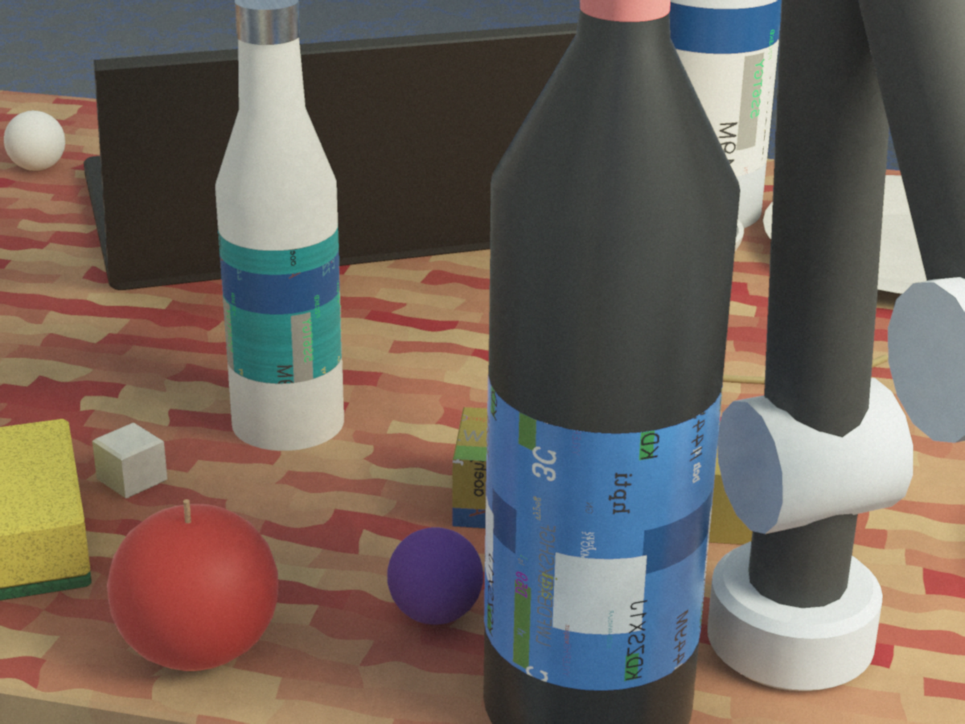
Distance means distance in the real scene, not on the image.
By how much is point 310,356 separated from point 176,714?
22.4cm

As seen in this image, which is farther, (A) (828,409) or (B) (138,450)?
(B) (138,450)

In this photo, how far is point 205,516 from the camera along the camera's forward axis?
697 mm

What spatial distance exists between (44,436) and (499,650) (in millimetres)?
277

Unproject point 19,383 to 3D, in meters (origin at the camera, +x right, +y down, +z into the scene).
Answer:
(-0.259, 0.012, 0.929)

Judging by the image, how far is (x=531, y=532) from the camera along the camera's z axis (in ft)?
2.023

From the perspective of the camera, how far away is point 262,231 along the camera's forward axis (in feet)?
2.656

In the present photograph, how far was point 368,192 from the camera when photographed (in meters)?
1.014

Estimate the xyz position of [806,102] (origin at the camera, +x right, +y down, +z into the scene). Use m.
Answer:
(0.119, -0.096, 0.611)

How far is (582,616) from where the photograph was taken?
0.624 meters

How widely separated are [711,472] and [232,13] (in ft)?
13.446

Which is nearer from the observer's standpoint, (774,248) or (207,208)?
(774,248)

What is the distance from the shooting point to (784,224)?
635 mm

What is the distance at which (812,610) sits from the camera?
2.279 feet

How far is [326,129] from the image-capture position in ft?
3.136

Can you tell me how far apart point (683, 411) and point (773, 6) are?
545mm

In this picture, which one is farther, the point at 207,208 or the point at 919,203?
the point at 207,208
